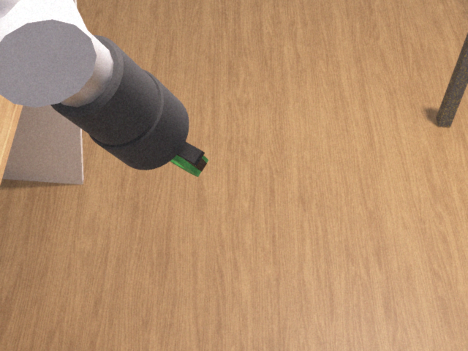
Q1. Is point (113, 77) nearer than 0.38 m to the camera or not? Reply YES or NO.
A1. NO

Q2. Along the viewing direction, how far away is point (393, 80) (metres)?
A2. 2.42 m

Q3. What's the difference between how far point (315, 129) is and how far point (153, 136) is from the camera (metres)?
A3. 1.55 m

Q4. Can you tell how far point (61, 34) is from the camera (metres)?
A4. 0.53 m

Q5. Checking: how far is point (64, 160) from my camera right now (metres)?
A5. 1.94 m

